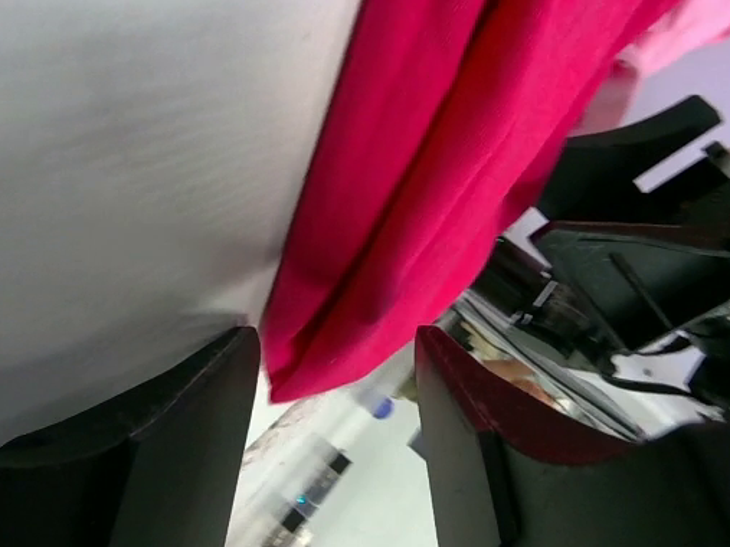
Looking at the spot at pixel column 264, row 465 and the spot at pixel column 494, row 520, the one further back is the spot at pixel column 264, row 465.
Given the spot at pixel column 599, row 177 and the spot at pixel column 614, row 458, the farther one from the lens is the spot at pixel column 599, row 177.
The distance from the camera to the spot at pixel column 540, row 313 is forty-nine centimetres.
The camera sees the spot at pixel column 124, row 480 at a depth of seven centimetres.
In this image, the depth of the spot at pixel column 339, row 514 is roughly two hundred forty-seven centimetres.
